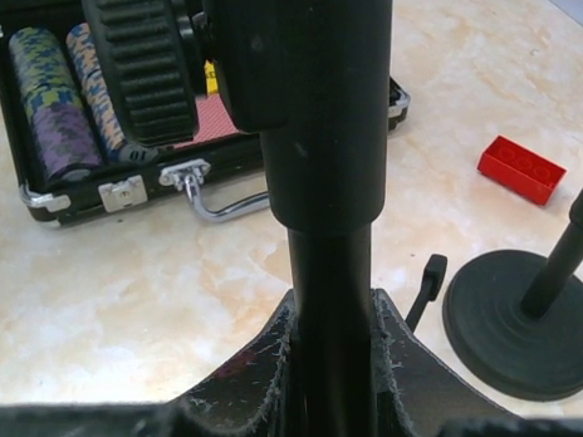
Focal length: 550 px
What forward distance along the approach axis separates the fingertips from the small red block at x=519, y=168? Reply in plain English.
The small red block at x=519, y=168 lies ahead of the gripper tips, along the gripper axis, by 24.3 cm.
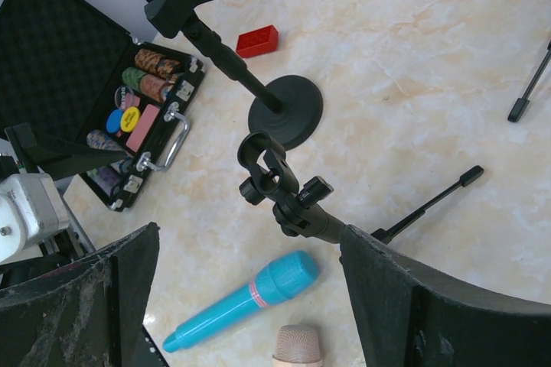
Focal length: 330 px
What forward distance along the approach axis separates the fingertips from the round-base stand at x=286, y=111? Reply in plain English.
The round-base stand at x=286, y=111 lies ahead of the gripper tips, along the gripper axis, by 27.5 cm.
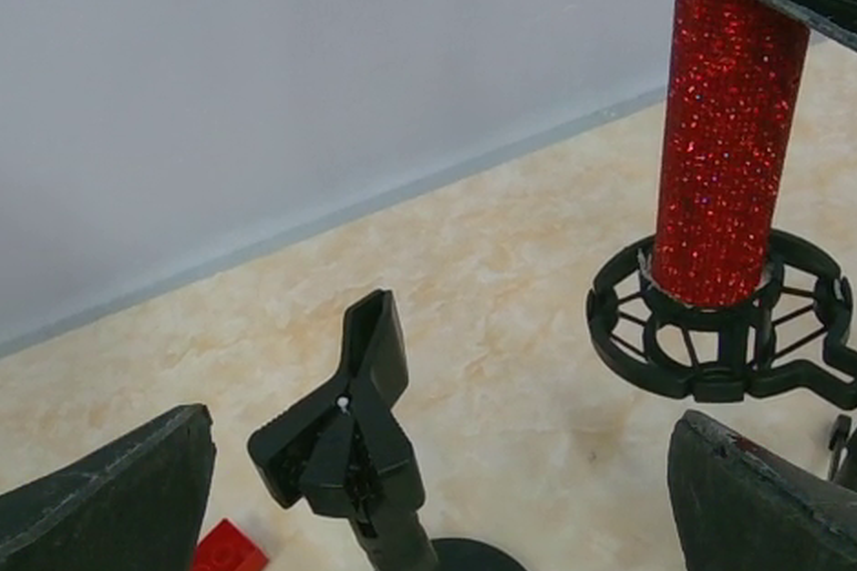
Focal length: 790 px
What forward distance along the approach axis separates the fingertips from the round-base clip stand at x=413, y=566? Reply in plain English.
The round-base clip stand at x=413, y=566 lies ahead of the gripper tips, along the gripper axis, by 4.3 cm.
